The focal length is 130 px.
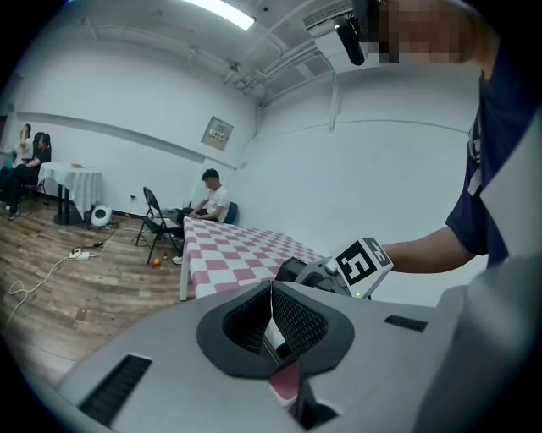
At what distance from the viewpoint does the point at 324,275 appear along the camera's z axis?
229 mm

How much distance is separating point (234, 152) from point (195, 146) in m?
0.768

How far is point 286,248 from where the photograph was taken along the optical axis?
3.131ft

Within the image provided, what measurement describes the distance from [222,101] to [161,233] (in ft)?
8.337

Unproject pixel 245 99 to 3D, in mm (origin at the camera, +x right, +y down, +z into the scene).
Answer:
(-517, -2470, 2097)

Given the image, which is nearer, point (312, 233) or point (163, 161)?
point (312, 233)

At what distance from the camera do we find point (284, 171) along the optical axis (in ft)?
5.246

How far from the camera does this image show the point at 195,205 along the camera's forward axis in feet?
7.567

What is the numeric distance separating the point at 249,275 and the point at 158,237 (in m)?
1.918

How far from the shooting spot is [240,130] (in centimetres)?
230.0

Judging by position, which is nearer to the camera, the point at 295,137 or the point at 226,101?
the point at 295,137

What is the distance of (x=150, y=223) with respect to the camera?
3.551ft

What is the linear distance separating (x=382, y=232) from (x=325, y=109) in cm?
156.7

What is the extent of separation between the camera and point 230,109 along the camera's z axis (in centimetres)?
203.0

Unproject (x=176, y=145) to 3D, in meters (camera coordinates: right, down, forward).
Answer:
(-1.602, -1.237, 1.741)

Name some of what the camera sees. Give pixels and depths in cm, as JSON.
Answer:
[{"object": "folding chair", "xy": [157, 221], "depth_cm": 112.9}, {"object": "seated person", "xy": [209, 199], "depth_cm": 186.3}]

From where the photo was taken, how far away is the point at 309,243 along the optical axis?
118.9cm

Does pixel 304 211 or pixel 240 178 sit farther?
pixel 240 178
